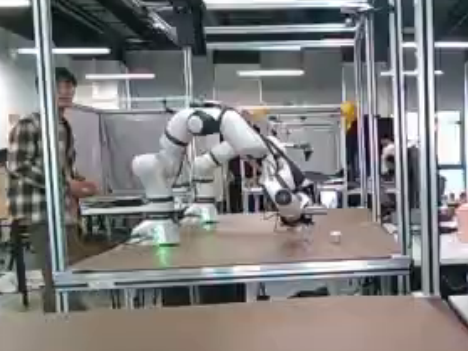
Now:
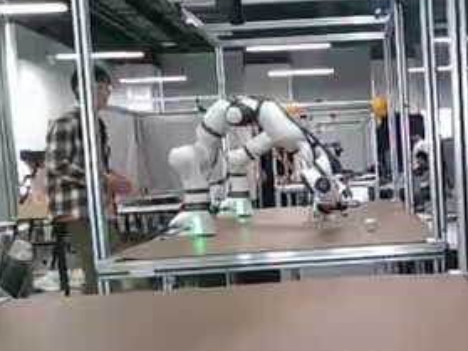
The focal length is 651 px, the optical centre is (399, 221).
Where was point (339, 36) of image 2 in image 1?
[309, 42]
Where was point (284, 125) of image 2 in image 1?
[246, 135]
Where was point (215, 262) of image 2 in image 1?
[178, 275]
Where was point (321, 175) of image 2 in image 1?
[282, 187]
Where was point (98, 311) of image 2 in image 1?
[58, 333]
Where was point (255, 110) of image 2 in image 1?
[217, 120]
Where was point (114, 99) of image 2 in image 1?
[79, 97]
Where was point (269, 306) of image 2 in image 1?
[236, 328]
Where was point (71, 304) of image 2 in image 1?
[28, 325]
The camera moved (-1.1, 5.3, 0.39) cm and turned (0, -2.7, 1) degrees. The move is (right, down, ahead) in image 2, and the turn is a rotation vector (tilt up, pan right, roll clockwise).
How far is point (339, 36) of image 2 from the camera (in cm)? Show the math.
In image 1: (309, 42)
Lens distortion: small
With the camera's turn undone = (309, 42) rotated by (0, 2.7, -1) degrees = (337, 44)
Parallax in y = 44 - 36 = 8 px, too small to triangulate
Depth ≈ 425.6 cm
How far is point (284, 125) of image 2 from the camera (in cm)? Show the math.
In image 1: (246, 135)
Lens distortion: small
With the camera's turn undone = (246, 135) rotated by (0, 2.7, -1) degrees = (277, 138)
Parallax in y = 138 - 125 = 13 px
Pixels from centre = 138 - 221 = -83 px
Depth = (focal length × move down - pixels from centre × move ahead) / parallax = (651 × 5.3 - (-83) × 0.39) / 13 = (3450.3 - (-32.37)) / 13 = 3482.67 / 13 = 267.9 cm
